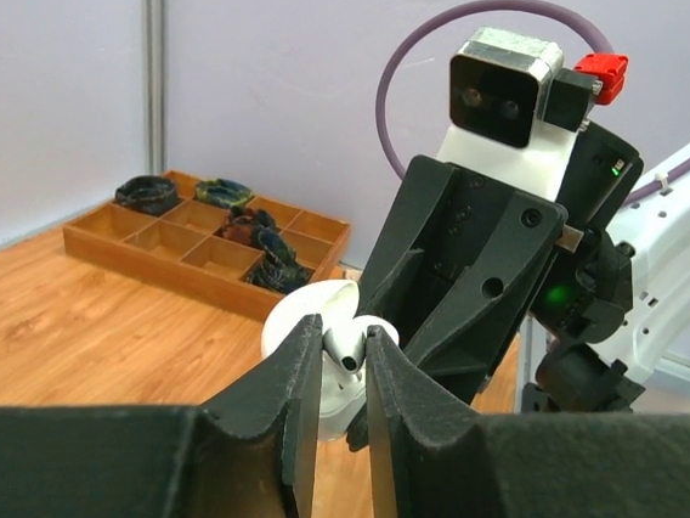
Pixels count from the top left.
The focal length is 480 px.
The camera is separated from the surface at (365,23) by 0.710 meters.
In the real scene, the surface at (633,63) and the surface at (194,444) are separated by 0.753 meters, point to point.
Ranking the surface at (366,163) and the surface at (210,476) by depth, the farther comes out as the surface at (366,163).
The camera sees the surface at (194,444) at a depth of 0.040 meters.
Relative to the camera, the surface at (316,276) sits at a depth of 0.657 meters.
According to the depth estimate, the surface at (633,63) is 0.623 meters from the camera.
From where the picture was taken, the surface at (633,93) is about 0.635 meters away.
